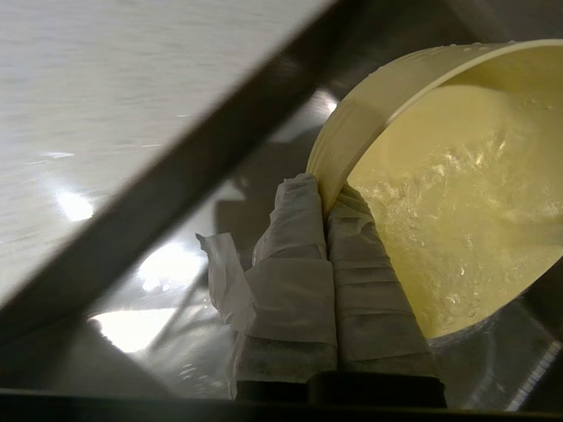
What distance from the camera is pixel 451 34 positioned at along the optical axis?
29.2 centimetres

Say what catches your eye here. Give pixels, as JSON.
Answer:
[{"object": "pale yellow bowl", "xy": [491, 193]}]

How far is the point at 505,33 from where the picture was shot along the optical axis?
26.8cm

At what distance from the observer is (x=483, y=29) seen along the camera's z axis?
0.28 m

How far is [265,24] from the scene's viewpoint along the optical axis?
0.22 m

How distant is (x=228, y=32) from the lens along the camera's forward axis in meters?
0.22

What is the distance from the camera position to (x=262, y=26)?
0.22 meters

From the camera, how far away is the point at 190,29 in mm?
213

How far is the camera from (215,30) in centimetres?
21.5
